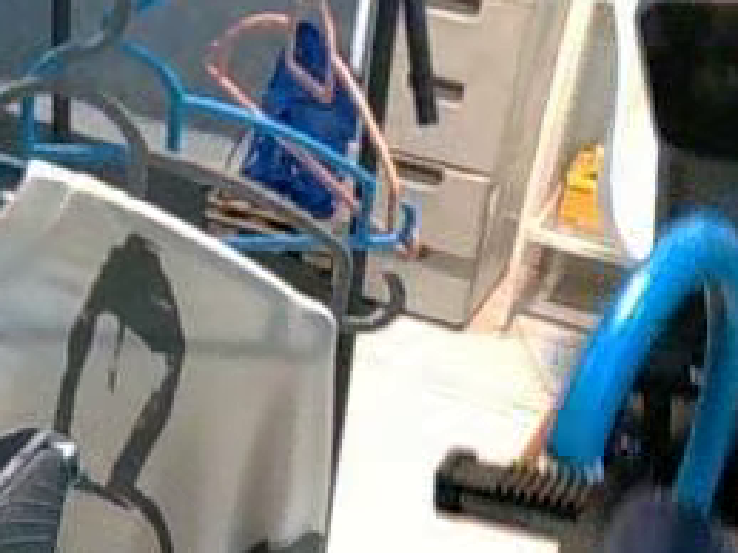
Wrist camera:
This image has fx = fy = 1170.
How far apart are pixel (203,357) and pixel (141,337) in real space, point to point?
The Euclidean distance from pixel (203,357) to pixel (141,337) measures 2.7 cm.
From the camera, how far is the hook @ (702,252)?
The hook @ (702,252) sits 12.6 cm from the camera.
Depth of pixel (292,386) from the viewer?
The z-distance from the camera to pixel (292,386) is 47.8 cm.
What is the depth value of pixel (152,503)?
The distance from the camera to pixel (152,503) is 47.4 cm.
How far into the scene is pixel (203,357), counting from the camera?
The depth of pixel (203,357) is 46.0 cm.
